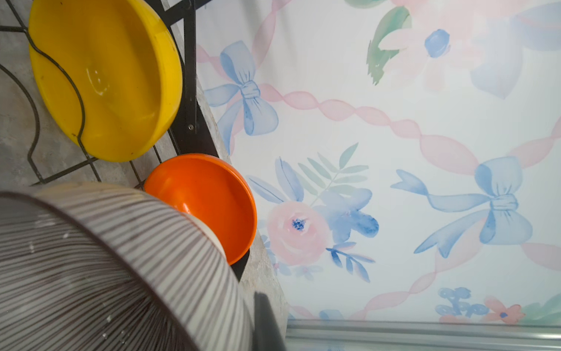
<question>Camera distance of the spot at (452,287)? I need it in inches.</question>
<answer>Its depth is about 19.8 in.</answer>
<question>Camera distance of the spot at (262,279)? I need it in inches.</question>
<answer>Its depth is about 19.0 in.</answer>
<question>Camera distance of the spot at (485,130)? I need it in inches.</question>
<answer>Its depth is about 15.1 in.</answer>
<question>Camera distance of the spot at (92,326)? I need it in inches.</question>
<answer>Its depth is about 4.3 in.</answer>
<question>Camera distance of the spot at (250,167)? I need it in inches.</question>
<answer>Its depth is about 17.9 in.</answer>
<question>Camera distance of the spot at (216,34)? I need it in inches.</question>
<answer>Its depth is about 14.4 in.</answer>
